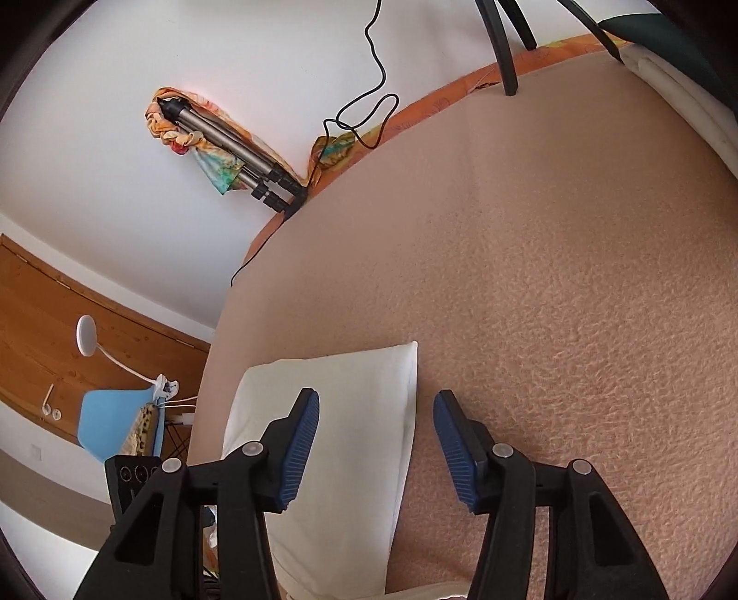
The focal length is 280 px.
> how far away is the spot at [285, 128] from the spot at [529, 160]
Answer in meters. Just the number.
0.367
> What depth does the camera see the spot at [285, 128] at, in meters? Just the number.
0.346
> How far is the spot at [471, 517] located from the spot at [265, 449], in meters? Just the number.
0.080
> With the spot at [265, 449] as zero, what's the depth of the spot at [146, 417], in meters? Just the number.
0.522
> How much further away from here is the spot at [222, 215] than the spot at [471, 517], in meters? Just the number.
0.478
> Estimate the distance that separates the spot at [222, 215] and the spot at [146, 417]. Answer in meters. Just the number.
0.612
